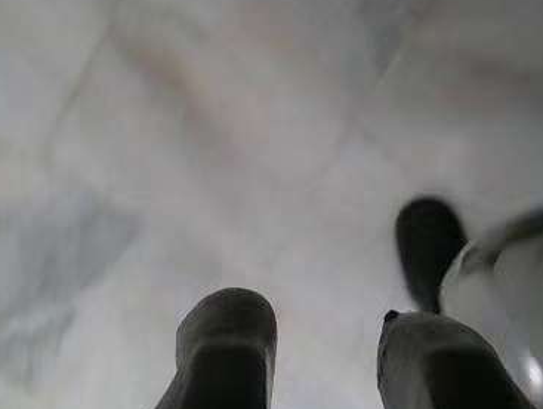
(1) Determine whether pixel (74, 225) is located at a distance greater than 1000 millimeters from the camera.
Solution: No
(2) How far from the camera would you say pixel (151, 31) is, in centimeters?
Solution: Roughly 65.1 centimeters
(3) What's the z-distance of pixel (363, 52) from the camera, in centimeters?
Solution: Roughly 62.2 centimeters
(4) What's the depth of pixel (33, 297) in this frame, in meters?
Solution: Roughly 0.678 meters
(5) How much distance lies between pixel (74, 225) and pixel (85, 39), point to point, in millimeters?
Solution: Roughly 200 millimeters
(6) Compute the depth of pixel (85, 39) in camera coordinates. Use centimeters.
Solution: Roughly 66.2 centimeters
